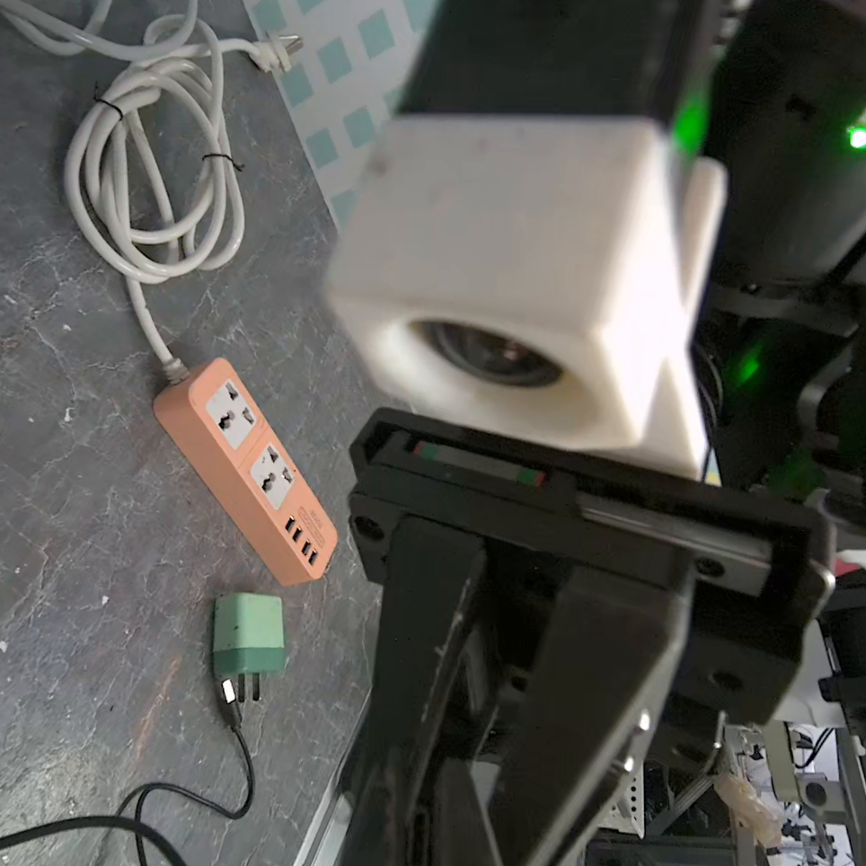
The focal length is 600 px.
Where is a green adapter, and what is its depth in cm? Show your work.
Pixel: (245, 614)
Edges: (245, 594), (252, 699)
Size in the image = √((252 - 245)² + (699 - 594)²) = 105 px
Actual size ≈ 6.7 cm
Depth = focal length × actual size / size in the image = 600 × 6.7 / 105 = 38.3 cm
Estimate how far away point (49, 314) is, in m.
0.327
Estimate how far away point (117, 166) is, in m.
0.365
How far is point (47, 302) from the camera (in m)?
0.327
